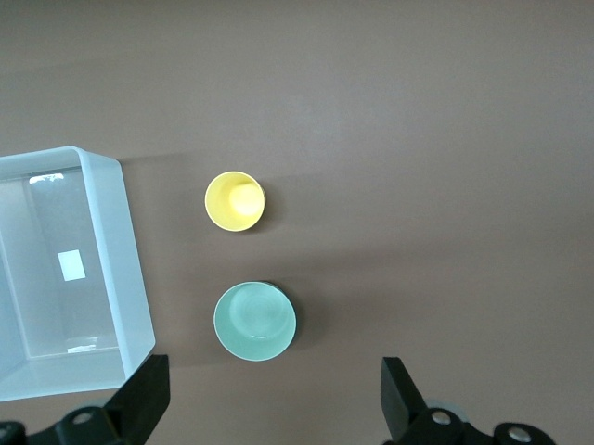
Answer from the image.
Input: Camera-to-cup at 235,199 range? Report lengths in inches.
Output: 21.1 in
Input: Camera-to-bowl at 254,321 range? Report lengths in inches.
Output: 22.3 in
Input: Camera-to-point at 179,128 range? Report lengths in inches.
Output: 21.0 in
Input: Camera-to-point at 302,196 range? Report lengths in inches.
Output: 21.2 in
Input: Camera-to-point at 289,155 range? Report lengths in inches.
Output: 20.9 in
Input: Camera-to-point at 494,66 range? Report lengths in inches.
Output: 19.8 in
